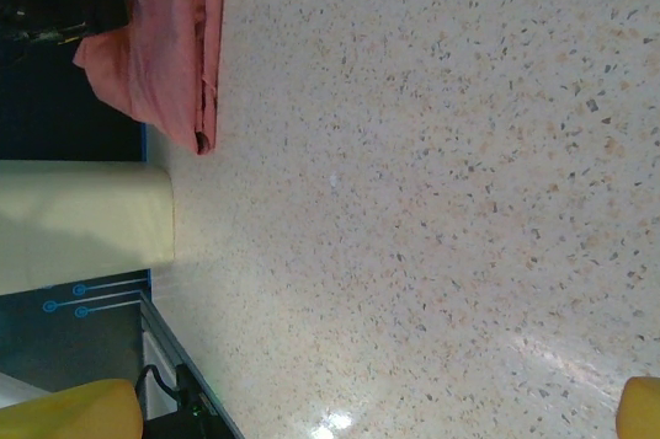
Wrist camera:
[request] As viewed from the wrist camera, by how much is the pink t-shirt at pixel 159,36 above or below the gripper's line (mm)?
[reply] up by 34
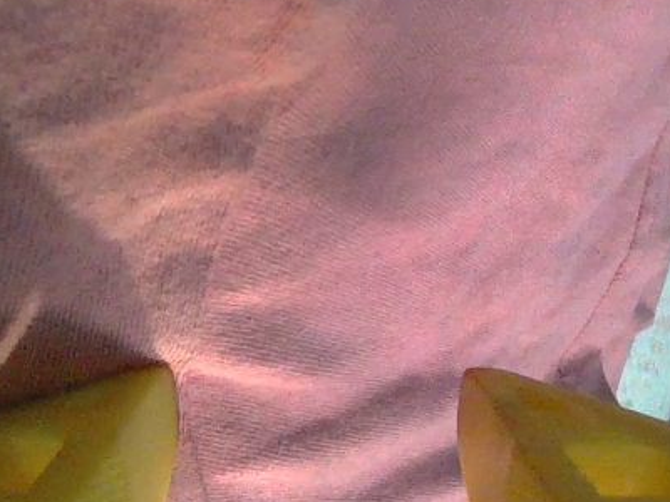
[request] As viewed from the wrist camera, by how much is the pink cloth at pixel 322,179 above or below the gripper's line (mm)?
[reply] up by 24
